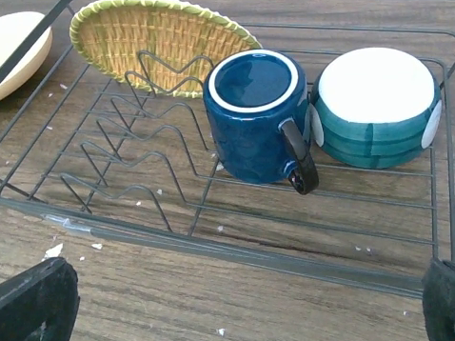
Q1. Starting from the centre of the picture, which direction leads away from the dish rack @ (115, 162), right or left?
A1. right

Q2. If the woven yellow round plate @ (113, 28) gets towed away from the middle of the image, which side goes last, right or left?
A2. right

